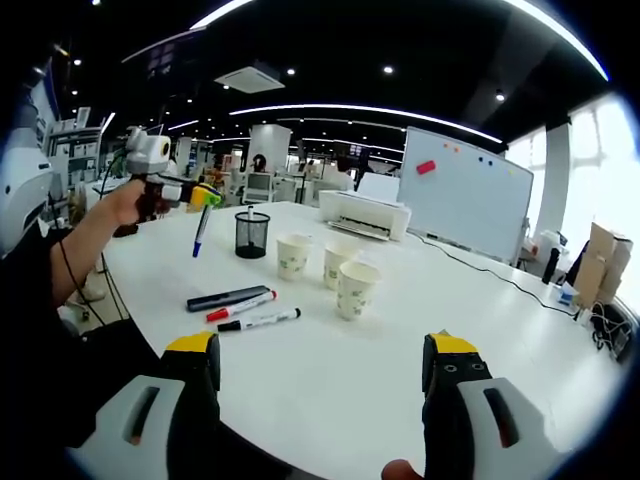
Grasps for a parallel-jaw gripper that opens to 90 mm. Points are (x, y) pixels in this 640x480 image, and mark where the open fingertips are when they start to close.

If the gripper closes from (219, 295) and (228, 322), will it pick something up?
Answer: Yes

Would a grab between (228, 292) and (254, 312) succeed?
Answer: Yes

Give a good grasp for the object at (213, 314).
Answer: [[220, 291], [246, 319]]

